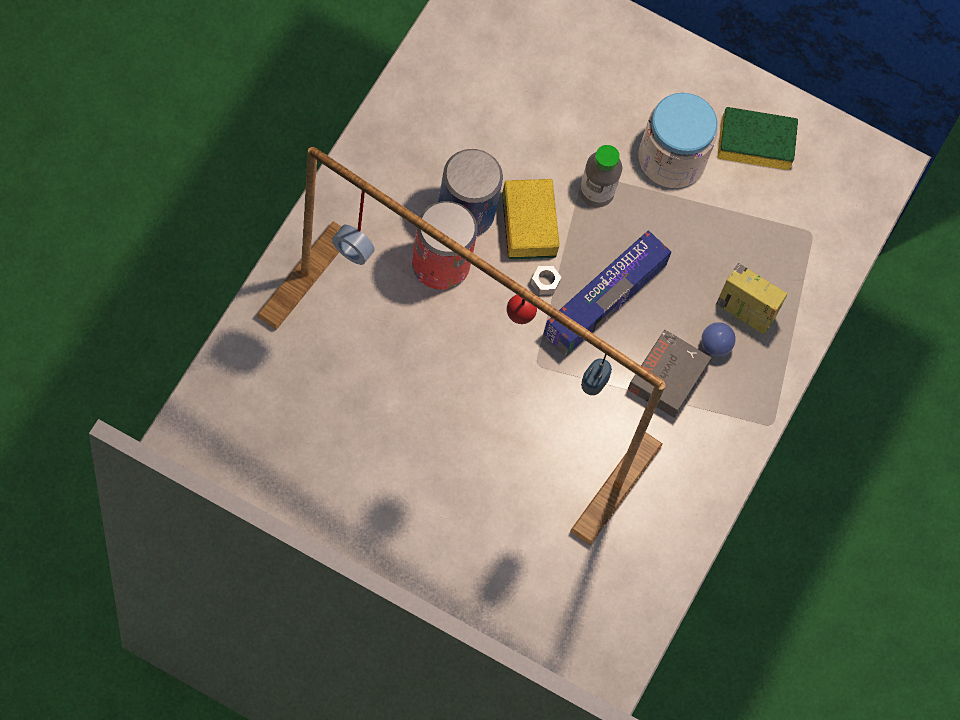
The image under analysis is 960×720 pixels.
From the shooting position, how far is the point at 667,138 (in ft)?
10.227

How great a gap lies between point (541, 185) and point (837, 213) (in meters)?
0.390

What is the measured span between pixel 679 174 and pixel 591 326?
0.239 m

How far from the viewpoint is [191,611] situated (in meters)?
3.252

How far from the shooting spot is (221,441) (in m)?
3.026

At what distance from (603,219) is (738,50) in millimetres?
618

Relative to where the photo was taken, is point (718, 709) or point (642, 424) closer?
point (642, 424)

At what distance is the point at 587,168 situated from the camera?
3129 mm

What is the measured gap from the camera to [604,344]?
2.736m

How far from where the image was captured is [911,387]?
3.903 meters

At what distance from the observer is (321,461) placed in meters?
3.028

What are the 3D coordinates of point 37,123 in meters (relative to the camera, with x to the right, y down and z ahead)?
(-0.699, -0.374, 3.939)

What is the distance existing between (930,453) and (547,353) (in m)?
0.986

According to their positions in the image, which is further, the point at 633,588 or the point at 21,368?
the point at 21,368

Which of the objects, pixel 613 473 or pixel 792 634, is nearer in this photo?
pixel 613 473

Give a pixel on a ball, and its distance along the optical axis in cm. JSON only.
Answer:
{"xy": [718, 339], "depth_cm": 309.1}

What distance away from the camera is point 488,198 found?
3.063m

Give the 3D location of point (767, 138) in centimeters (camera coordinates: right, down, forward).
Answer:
(37.1, -28.6, 321.6)
